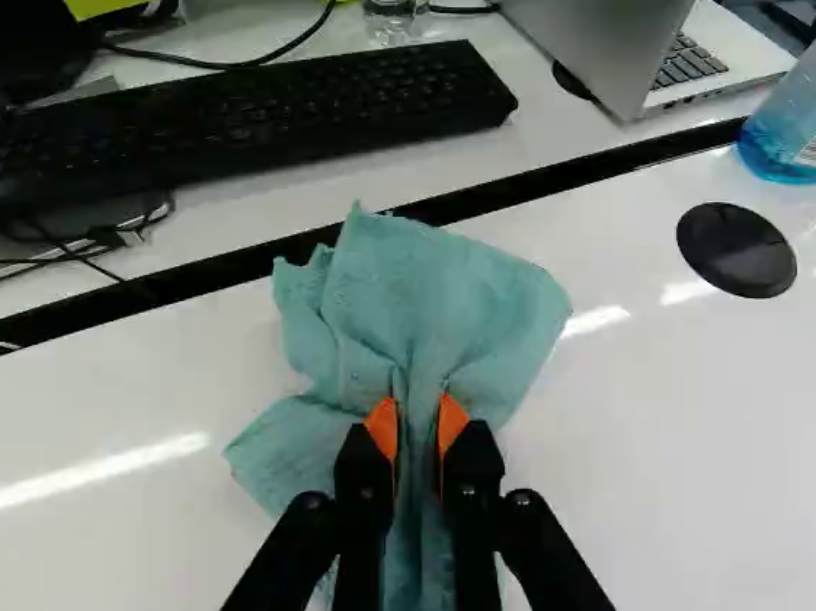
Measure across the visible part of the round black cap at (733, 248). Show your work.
Real size ≈ 9.3 cm
Edge pixels: (678, 221), (794, 279)
Apparent size = √((794 - 678)² + (279 - 221)²) = 130 px
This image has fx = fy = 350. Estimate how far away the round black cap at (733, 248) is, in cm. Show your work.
Distance from the camera = focal length × real size / apparent size = 350 × 9.3 / 130 = 25.0 cm
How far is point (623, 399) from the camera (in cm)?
21.9
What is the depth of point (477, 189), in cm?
28.3
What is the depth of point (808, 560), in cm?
18.3
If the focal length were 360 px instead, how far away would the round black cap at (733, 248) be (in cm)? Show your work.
Distance from the camera = focal length × real size / apparent size = 360 × 9.3 / 130 = 25.8 cm
